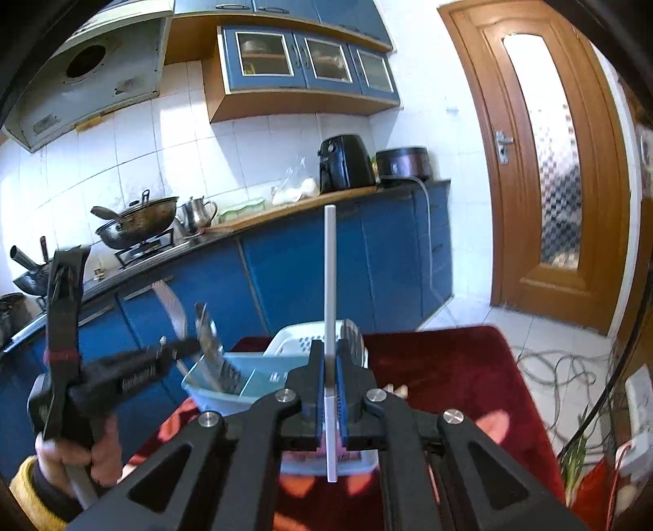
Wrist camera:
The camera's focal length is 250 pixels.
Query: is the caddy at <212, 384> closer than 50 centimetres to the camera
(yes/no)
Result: Yes
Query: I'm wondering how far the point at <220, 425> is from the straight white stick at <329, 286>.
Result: 7.7 centimetres
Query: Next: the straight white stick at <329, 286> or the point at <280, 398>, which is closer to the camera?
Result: The point at <280, 398>
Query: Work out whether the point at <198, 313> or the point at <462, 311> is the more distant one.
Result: The point at <462, 311>
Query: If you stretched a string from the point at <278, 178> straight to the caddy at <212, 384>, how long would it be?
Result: 117.3 centimetres
